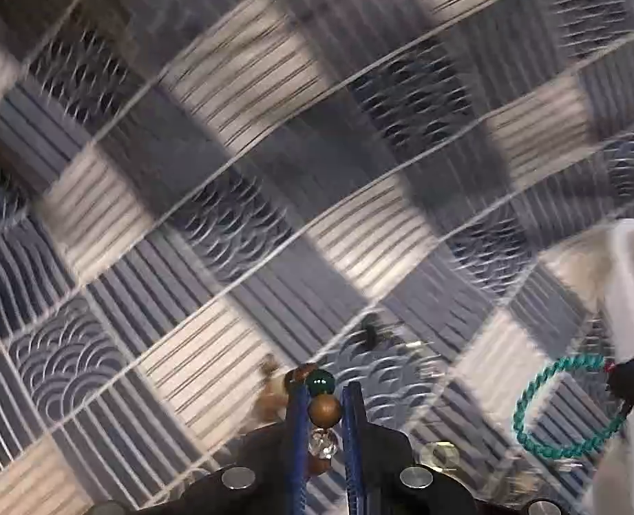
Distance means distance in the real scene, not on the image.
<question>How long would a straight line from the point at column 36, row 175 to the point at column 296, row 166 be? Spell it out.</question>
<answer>eighteen centimetres</answer>
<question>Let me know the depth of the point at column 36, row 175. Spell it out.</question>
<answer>twenty-four centimetres</answer>
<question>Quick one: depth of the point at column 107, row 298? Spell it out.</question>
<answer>twenty-seven centimetres</answer>
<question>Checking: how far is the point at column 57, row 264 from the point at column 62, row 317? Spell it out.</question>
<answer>four centimetres</answer>
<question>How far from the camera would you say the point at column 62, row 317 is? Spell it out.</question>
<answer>twenty-five centimetres</answer>
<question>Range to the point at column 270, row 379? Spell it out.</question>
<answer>twenty-five centimetres</answer>
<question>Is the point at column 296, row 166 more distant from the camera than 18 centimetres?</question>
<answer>yes</answer>
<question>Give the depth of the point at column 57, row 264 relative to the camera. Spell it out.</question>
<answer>twenty-seven centimetres</answer>
